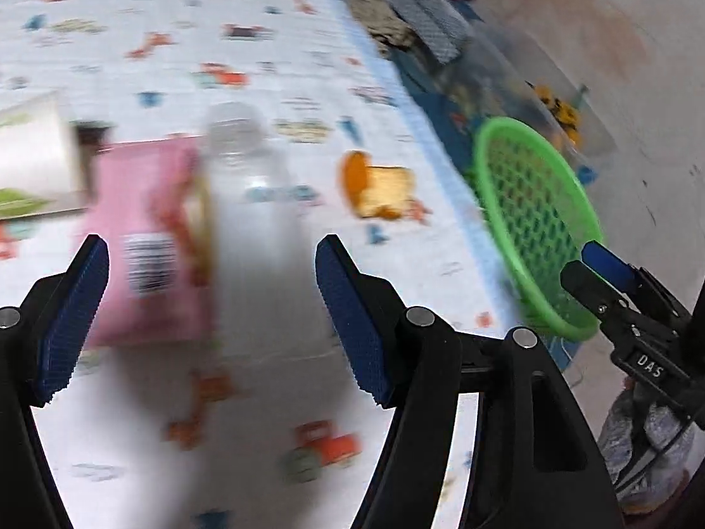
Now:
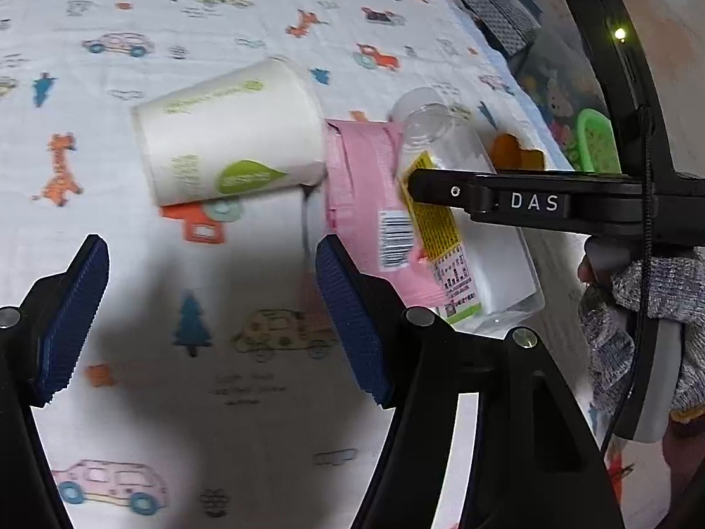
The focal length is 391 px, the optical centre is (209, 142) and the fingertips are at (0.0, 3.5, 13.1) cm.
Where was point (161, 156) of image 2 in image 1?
out of view
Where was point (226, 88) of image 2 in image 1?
out of view
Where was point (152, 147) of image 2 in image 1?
out of view
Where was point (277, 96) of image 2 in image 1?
[36, 129]
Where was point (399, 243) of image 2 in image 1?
[154, 267]
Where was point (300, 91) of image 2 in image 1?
[54, 125]
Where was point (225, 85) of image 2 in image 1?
out of view
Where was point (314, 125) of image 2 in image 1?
[62, 156]
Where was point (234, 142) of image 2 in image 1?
out of view
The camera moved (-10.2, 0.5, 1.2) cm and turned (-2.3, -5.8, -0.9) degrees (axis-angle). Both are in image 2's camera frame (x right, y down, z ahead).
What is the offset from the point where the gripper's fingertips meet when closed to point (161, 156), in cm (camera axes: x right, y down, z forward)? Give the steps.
Same point in image 1: out of view, so can't triangulate
Estimated depth ~ 17.1 cm
Right of the camera = (x - centre x) * depth / focal length = (161 - 209) * 17.1 / 391 = -2.1 cm
Down from the camera = (y - centre y) * depth / focal length = (156 - 142) * 17.1 / 391 = 0.6 cm
Offset = (right, down, depth) - fingertips = (-2.1, 0.6, 17.1) - (0.0, 3.5, 13.1) = (-2.1, -2.9, 4.0) cm
If I closed now, would that point be between the fingertips? no
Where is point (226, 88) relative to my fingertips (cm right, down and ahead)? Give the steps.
Same point in image 1: out of view, so can't triangulate
Estimated depth ~ 18.6 cm
Right of the camera = (x - centre x) * depth / focal length = (226 - 209) * 18.6 / 391 = 0.8 cm
Down from the camera = (y - centre y) * depth / focal length = (88 - 142) * 18.6 / 391 = -2.6 cm
Offset = (right, down, depth) - fingertips = (0.8, -2.6, 18.6) - (0.0, 3.5, 13.1) = (0.8, -6.1, 5.5) cm
If I closed now, would that point be between the fingertips? no
